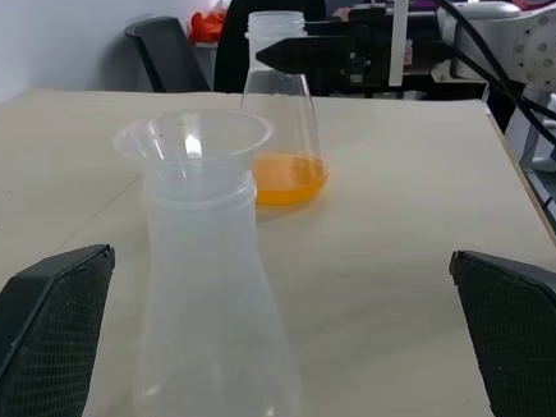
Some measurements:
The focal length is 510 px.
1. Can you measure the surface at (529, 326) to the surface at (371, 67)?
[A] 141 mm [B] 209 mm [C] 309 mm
[C] 309 mm
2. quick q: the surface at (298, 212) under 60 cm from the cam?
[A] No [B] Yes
[B] Yes
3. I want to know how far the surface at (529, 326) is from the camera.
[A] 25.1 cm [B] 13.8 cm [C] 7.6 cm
[C] 7.6 cm
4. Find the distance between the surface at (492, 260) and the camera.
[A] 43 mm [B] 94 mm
[B] 94 mm
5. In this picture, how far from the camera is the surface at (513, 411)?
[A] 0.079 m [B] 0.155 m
[A] 0.079 m
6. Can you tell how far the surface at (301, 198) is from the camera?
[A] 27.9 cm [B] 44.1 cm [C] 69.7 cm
[B] 44.1 cm
